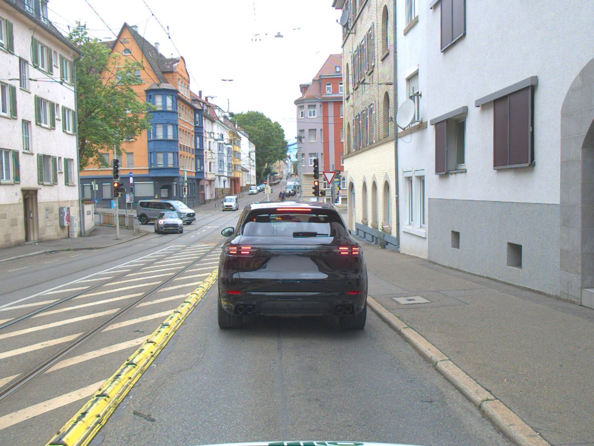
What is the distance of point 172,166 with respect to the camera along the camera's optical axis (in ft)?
245

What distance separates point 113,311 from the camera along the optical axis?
9.53m

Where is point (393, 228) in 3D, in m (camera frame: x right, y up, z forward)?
(3.58, -0.18, 22.26)

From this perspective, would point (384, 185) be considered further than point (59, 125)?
No

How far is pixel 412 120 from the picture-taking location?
17233 millimetres

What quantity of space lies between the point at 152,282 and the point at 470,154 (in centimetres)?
764

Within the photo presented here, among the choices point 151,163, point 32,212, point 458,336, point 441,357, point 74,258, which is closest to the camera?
point 441,357

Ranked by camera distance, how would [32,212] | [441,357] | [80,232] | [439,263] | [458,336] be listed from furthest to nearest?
[80,232]
[32,212]
[439,263]
[458,336]
[441,357]

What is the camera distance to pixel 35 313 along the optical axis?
380 inches

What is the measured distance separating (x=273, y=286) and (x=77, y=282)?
8304 millimetres

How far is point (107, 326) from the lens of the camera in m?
8.44

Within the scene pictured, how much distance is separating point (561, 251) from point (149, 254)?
1676 centimetres

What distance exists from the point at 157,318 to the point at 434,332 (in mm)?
4003

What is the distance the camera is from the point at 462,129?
48.9ft

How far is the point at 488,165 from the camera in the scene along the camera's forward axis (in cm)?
1220

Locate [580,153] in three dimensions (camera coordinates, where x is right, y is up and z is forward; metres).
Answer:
(4.04, 0.94, 8.62)

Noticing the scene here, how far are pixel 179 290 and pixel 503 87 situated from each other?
7.34 m

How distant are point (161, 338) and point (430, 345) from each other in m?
3.09

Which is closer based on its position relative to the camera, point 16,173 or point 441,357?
point 441,357

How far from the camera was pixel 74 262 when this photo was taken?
67.3 feet

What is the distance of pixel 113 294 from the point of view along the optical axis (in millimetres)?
11759

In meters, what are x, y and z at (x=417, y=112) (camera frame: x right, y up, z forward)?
(3.72, 3.24, 18.57)

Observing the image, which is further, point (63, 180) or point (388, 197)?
point (63, 180)
